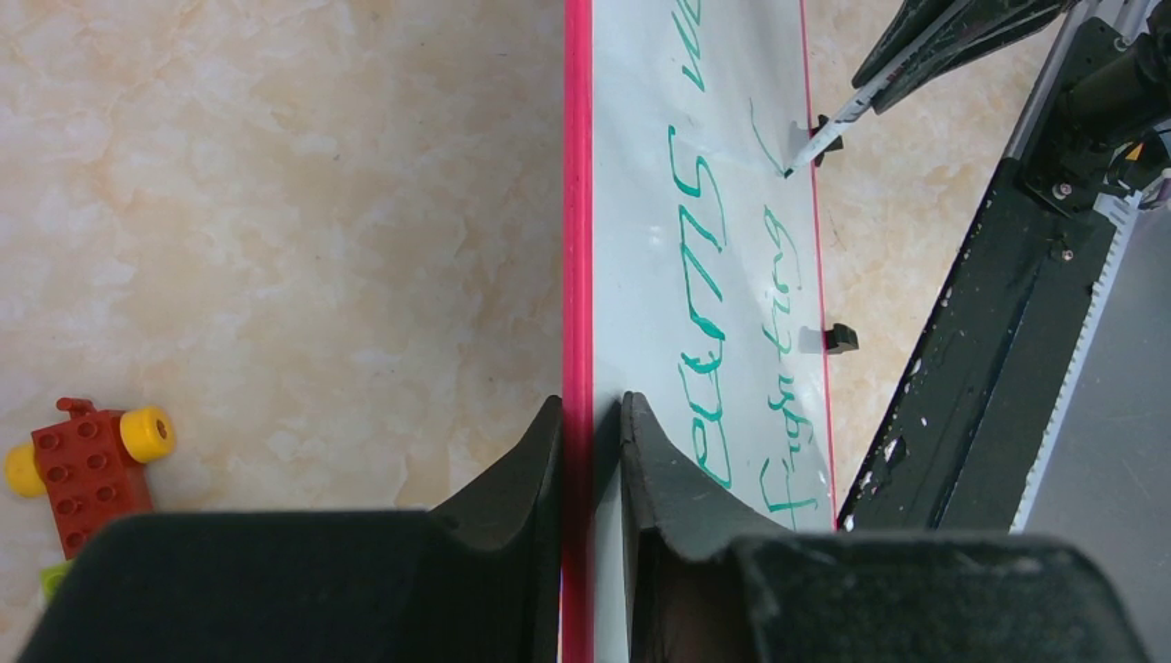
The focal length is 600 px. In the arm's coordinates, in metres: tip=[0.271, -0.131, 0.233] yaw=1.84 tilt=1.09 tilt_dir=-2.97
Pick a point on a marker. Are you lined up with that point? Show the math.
Marker: pixel (859, 102)
Spot straight below the gripper: (596, 408)
Gap right in the picture ≈ 0.152 m
Gap up in the picture ≈ 0.163 m
Picture right, in the arm's axes = (cos(yaw), sin(yaw)) = (cos(1.84), sin(1.84)) = (-0.266, 0.964)
Picture up, in the arm's axes = (-sin(yaw), cos(yaw)) = (-0.964, -0.266)
Move = gap right × picture right + gap up × picture up = 0.152 × (-0.266, 0.964) + 0.163 × (-0.964, -0.266) = (-0.198, 0.103) m
Target = tip + move = (0.271, -0.131) + (-0.198, 0.103) = (0.073, -0.028) m
Length of the move = √((-0.198)² + 0.103²) = 0.223 m
Lined up (within 0.02 m)? 0.223 ≥ 0.02, so no
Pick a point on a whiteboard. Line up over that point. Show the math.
Whiteboard: pixel (709, 321)
Spot straight below the gripper: (596, 408)
Gap right in the picture ≈ 0.048 m
Gap up in the picture ≈ 0.035 m
Picture right, in the arm's axes = (cos(yaw), sin(yaw)) = (cos(1.84), sin(1.84)) = (-0.266, 0.964)
Picture up, in the arm's axes = (-sin(yaw), cos(yaw)) = (-0.964, -0.266)
Move = gap right × picture right + gap up × picture up = 0.048 × (-0.266, 0.964) + 0.035 × (-0.964, -0.266) = (-0.047, 0.037) m
Target = tip + move = (0.271, -0.131) + (-0.047, 0.037) = (0.224, -0.094) m
Length of the move = √((-0.047)² + 0.037²) = 0.060 m
Lined up before the move (within 0.02 m)? 0.060 ≥ 0.02, so no
